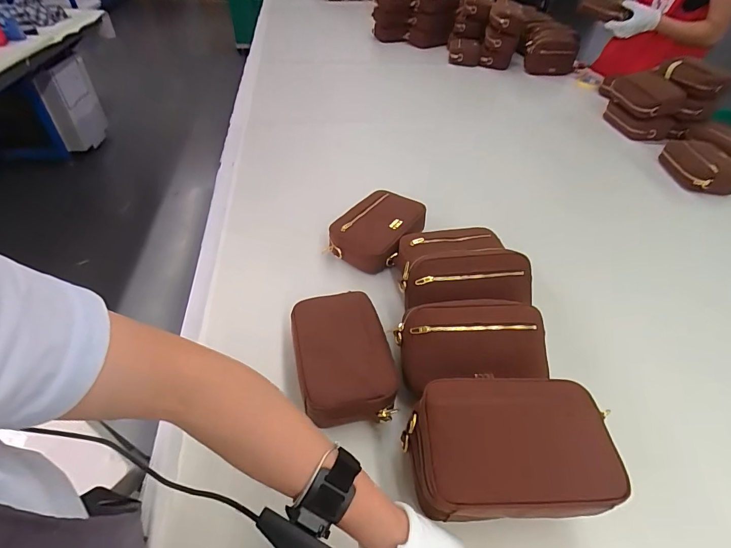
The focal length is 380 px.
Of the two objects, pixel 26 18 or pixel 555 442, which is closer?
pixel 555 442

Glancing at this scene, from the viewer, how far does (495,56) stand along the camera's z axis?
1.551 m

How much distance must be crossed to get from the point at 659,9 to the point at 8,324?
1.725 metres

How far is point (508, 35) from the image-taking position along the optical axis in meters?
1.448

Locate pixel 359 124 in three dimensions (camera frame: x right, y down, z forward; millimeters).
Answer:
(-19, -487, 1235)

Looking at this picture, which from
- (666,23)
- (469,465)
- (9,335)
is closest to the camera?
(9,335)

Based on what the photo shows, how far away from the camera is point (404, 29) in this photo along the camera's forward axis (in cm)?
170.4

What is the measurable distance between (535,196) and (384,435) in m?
1.197

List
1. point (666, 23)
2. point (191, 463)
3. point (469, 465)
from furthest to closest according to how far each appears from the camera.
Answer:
point (666, 23) > point (191, 463) > point (469, 465)

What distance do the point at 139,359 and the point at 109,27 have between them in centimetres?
247.3

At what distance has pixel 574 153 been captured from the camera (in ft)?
4.372

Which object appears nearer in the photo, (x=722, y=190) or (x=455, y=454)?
(x=455, y=454)

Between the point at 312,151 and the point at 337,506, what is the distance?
1.244 meters

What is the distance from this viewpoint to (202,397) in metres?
0.296

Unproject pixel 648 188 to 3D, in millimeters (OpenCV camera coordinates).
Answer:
(850, -257, 1141)

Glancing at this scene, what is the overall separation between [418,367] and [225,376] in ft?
0.922

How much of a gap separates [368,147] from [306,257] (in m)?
0.656

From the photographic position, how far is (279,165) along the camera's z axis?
1.415 metres

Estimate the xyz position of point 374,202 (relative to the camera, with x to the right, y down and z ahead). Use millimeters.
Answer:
(18, -144, 758)

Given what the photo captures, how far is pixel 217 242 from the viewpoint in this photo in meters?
0.762

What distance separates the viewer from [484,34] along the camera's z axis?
5.167ft

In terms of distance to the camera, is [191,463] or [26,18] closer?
[191,463]

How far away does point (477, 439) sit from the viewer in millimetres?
374
